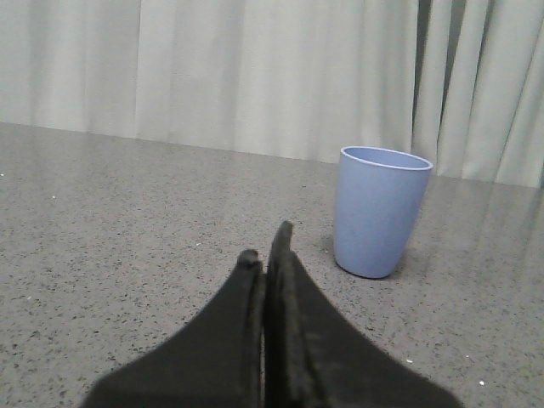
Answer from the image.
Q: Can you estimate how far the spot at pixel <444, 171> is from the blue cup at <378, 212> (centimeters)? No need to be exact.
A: 54 cm
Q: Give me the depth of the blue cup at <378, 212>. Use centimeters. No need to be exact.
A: 34 cm
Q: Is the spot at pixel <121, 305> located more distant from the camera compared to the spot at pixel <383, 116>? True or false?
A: false
